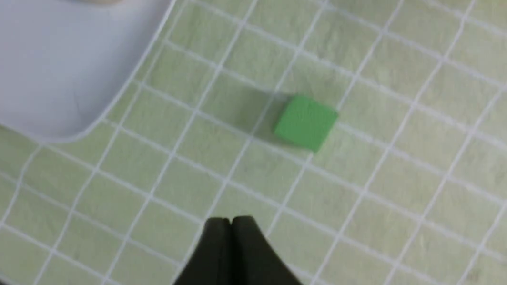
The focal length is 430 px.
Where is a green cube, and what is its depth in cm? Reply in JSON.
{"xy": [307, 121], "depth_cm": 30.8}
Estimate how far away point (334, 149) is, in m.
0.342
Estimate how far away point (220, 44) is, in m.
0.348
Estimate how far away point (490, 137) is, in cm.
33.2
